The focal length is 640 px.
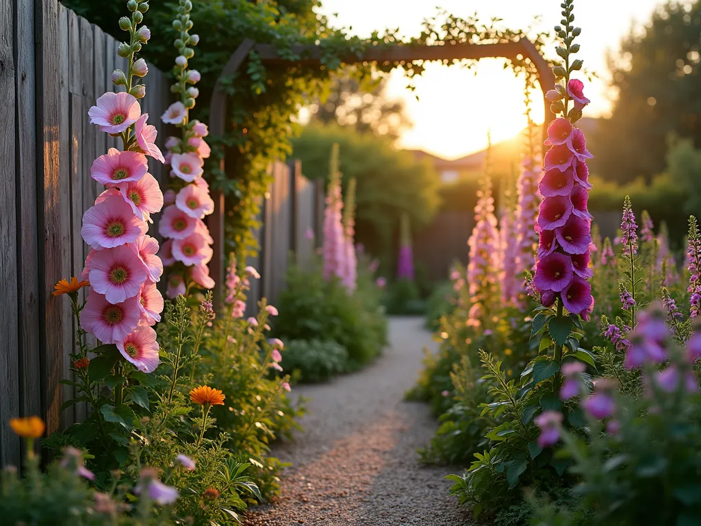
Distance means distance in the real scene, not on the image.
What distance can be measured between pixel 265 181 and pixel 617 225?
8.67m

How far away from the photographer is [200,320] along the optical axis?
12.4 ft

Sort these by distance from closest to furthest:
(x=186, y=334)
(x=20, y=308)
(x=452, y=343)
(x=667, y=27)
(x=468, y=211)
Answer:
(x=20, y=308) → (x=186, y=334) → (x=452, y=343) → (x=468, y=211) → (x=667, y=27)

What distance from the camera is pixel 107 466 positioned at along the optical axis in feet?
7.93

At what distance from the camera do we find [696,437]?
1.55 metres

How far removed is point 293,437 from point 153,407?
1815mm

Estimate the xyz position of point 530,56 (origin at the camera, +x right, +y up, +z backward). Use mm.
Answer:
(1213, 1394, -4355)

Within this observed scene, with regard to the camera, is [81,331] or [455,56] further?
[455,56]

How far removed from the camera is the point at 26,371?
252 centimetres

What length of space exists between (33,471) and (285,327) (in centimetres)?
605

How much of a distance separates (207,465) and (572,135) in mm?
1995

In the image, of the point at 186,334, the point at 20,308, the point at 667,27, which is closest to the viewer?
the point at 20,308

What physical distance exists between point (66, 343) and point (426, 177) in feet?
43.3

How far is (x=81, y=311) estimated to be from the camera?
259 cm

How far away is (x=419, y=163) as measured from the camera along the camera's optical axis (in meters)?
15.5

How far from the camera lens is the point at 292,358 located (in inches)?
263

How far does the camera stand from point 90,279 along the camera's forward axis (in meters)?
2.49

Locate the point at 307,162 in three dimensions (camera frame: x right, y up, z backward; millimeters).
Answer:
(-993, 2329, -14977)

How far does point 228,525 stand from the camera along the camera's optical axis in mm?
2635

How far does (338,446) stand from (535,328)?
220 centimetres

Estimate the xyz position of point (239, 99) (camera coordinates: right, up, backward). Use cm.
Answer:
(-81, 118, -468)

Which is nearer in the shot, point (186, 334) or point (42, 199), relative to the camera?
point (42, 199)

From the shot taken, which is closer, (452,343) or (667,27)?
(452,343)
